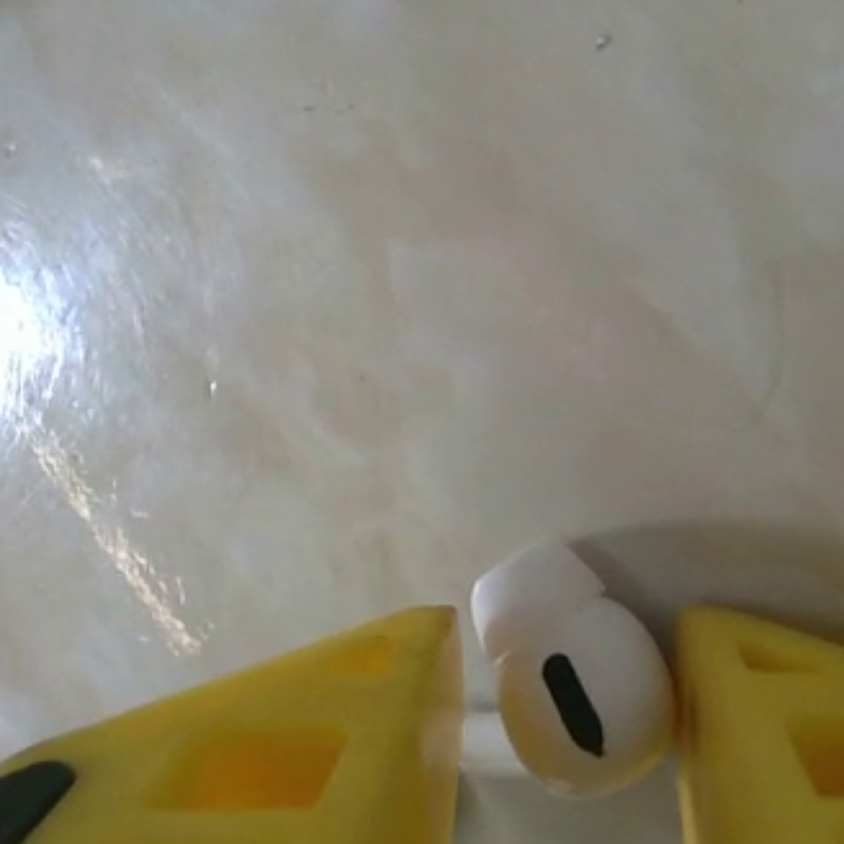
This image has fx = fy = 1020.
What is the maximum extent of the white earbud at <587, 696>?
around 0.9 in
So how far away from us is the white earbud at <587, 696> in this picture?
around 3.5 in
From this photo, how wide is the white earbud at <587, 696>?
around 0.6 in
